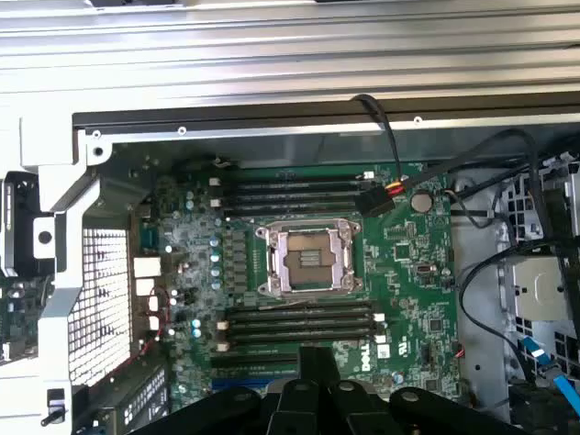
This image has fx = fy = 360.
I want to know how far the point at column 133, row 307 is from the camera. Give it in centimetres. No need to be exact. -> 32 cm
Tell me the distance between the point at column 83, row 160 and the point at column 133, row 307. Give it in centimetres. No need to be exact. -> 16 cm
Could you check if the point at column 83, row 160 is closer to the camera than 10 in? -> yes
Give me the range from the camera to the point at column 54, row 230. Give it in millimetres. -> 220 mm
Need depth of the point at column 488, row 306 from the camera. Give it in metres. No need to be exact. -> 0.37 m
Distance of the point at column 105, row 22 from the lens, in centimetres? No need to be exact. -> 39 cm
